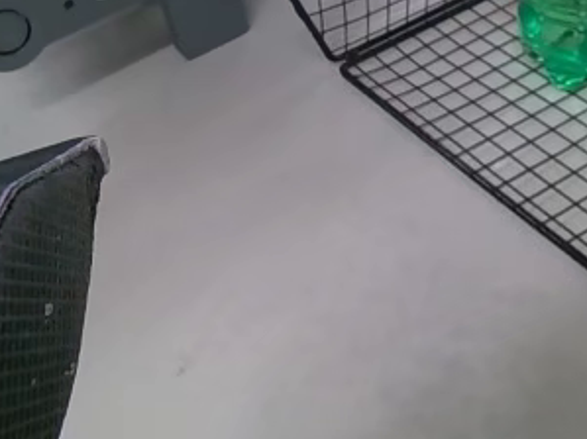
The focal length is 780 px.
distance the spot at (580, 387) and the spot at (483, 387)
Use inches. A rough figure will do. Roughly 1 inch.
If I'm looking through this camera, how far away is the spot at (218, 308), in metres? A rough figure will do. Looks like 0.29 metres.
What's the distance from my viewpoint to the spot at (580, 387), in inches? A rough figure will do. Maybe 10 inches.
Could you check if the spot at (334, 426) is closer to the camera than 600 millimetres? yes
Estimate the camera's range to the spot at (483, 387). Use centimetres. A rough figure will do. Estimated at 25 centimetres.
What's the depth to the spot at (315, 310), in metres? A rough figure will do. Somewhere near 0.28 metres.
